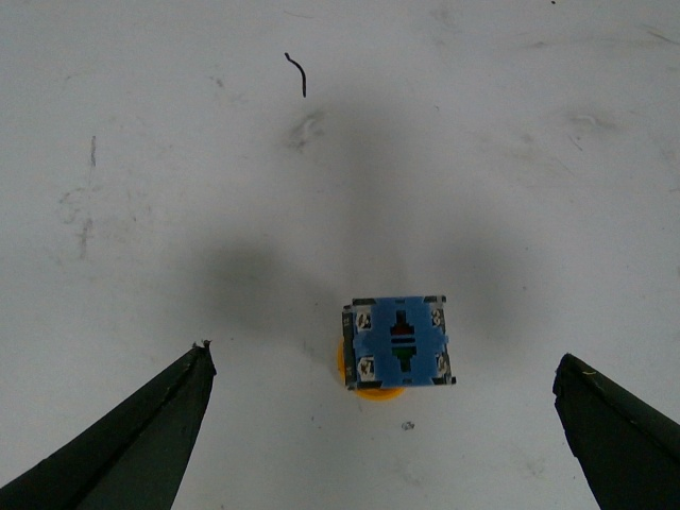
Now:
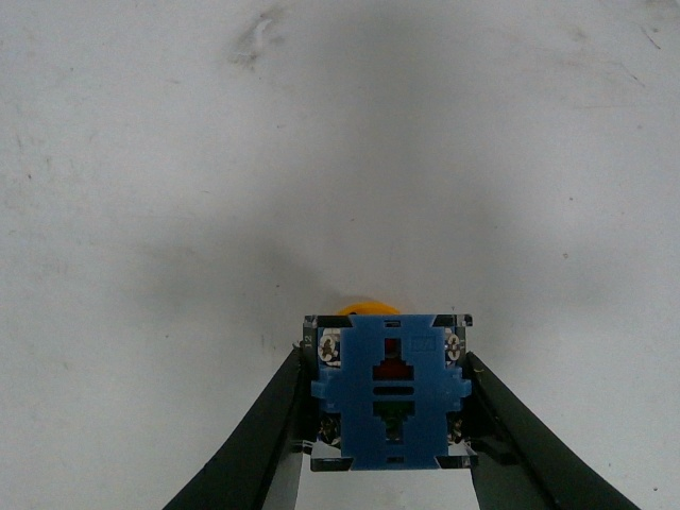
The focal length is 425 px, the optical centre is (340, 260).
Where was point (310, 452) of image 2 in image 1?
[363, 378]
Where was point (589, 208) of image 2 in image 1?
[539, 256]
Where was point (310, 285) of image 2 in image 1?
[340, 304]
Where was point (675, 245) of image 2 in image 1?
[600, 283]
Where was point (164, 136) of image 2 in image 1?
[235, 194]
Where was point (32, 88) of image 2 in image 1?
[141, 158]
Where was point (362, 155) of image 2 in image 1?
[378, 213]
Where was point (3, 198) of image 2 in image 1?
[114, 233]
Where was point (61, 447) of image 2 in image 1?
hidden
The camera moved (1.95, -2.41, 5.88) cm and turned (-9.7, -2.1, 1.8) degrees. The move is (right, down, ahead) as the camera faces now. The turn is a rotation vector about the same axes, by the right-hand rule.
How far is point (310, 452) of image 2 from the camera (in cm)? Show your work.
Same point in image 1: (363, 378)
Lens distortion: small
Without the rotation = (363, 378) rotated by (9.7, 2.1, -1.8) degrees = (380, 303)
Shift in y = 303 - 452 = -149 px
Pixels from centre = 303 - 260 = 43 px
Depth = (focal length × move down - pixels from centre × move ahead) / shift = (425 × (-2.41) - 43 × 5.88) / (-149) = (-1024.25 - 252.84) / (-149) = -1277.09 / (-149) = 8.6 cm
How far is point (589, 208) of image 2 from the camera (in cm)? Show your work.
Same point in image 1: (539, 256)
Lens distortion: small
Without the rotation = (539, 256) rotated by (9.7, 2.1, -1.8) degrees = (561, 176)
Shift in y = 176 - 208 = -32 px
Pixels from centre = 176 - 260 = -84 px
Depth = (focal length × move down - pixels from centre × move ahead) / shift = (425 × (-2.41) - (-84) × 5.88) / (-32) = (-1024.25 - (-493.92)) / (-32) = -530.33 / (-32) = 16.6 cm
